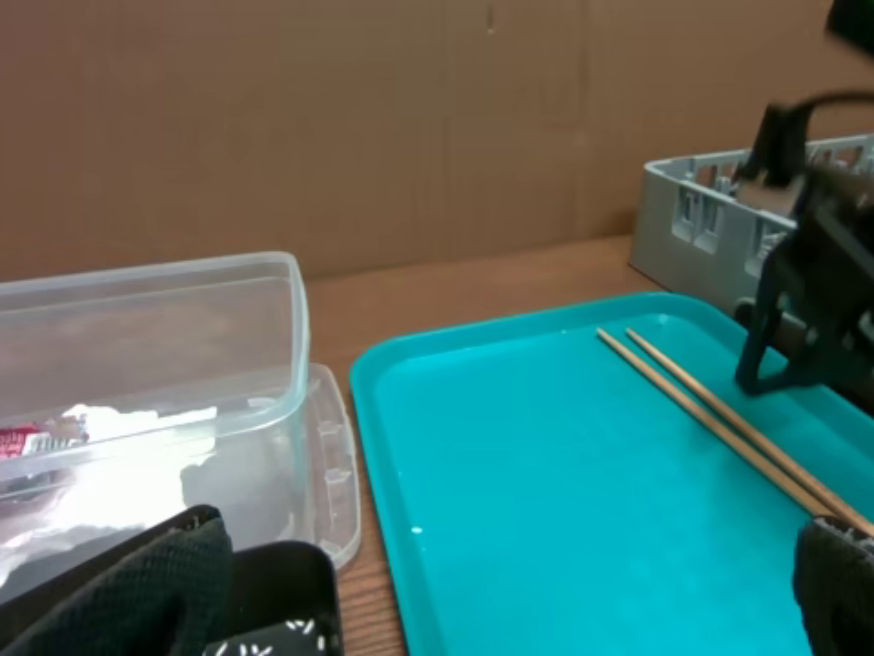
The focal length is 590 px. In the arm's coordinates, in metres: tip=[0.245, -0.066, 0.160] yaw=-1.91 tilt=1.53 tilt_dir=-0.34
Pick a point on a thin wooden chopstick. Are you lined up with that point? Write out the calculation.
Thin wooden chopstick: at (798, 472)
Spot straight below the gripper: below the picture
Gap right in the picture: about 0.164 m
Gap up in the picture: about 0.193 m
Picture right, in the arm's axes = (cos(yaw), sin(yaw)) = (cos(-1.91), sin(-1.91)) = (-0.333, -0.943)
Picture up, in the arm's axes = (-sin(yaw), cos(yaw)) = (0.943, -0.333)
Move = gap right * picture right + gap up * picture up = 0.164 * (-0.333, -0.943) + 0.193 * (0.943, -0.333) = (0.127, -0.219) m
New position = tip + move = (0.245, -0.066) + (0.127, -0.219) = (0.372, -0.285) m
Length of the move = sqrt(0.127^2 + (-0.219)^2) = 0.253 m
Lined up (within 0.02 m)? 0.253 >= 0.02, so no
